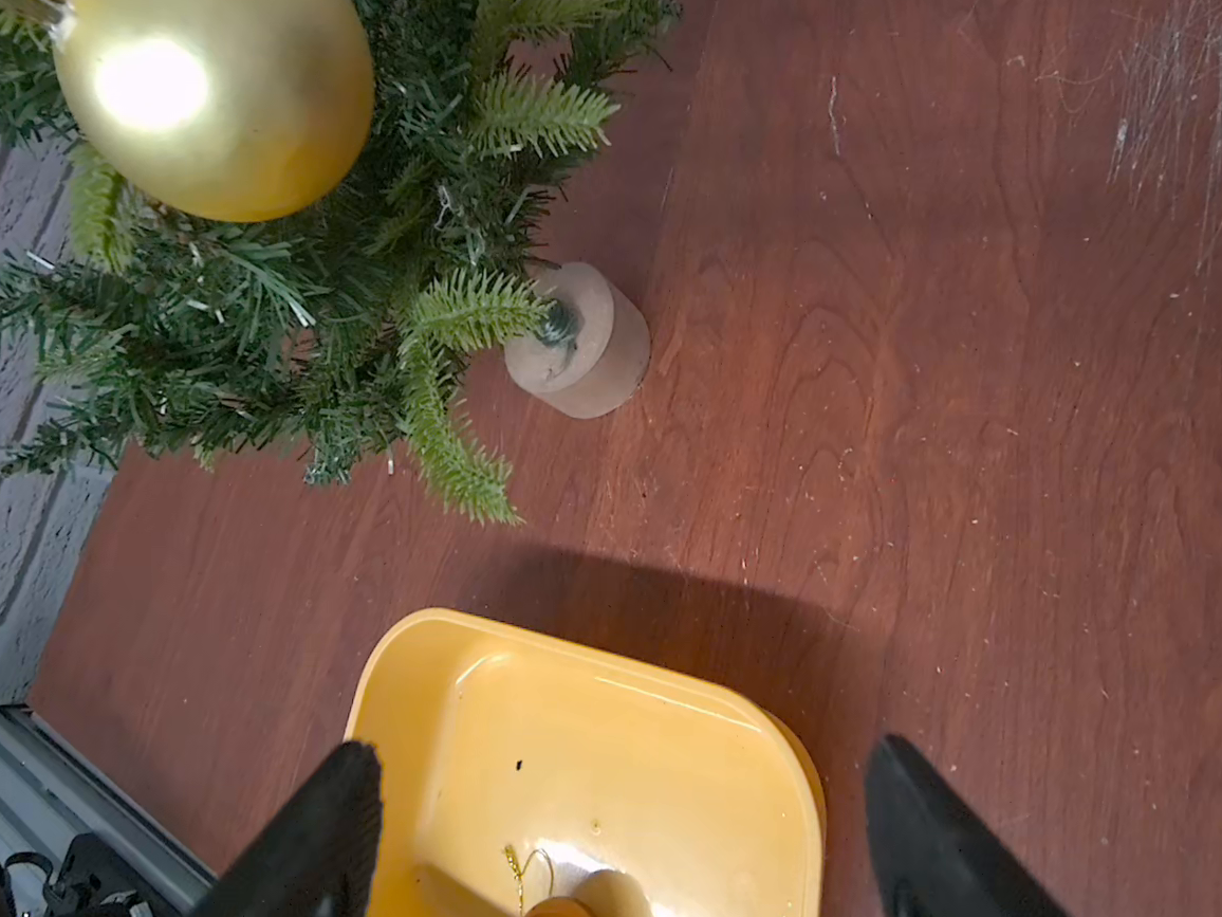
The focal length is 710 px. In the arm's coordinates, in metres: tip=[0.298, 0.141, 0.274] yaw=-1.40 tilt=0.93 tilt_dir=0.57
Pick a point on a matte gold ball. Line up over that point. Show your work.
Matte gold ball: at (210, 47)
Going straight down, the gripper lands at: (905, 708)
Error right in the picture ~ -0.063 m
Error up in the picture ~ 0.109 m
Picture right, in the arm's axes = (cos(yaw), sin(yaw)) = (cos(-1.40), sin(-1.40)) = (0.170, -0.985)
Picture up, in the arm's axes = (-sin(yaw), cos(yaw)) = (0.985, 0.170)
Move = error right * picture right + error up * picture up = -0.063 * (0.170, -0.985) + 0.109 * (0.985, 0.170) = (0.097, 0.081) m
New position = tip + move = (0.298, 0.141) + (0.097, 0.081) = (0.395, 0.222) m
Distance to move = sqrt(0.097**2 + 0.081**2) = 0.126 m
Already lined up (within 0.02 m)? 0.126 >= 0.02, so no
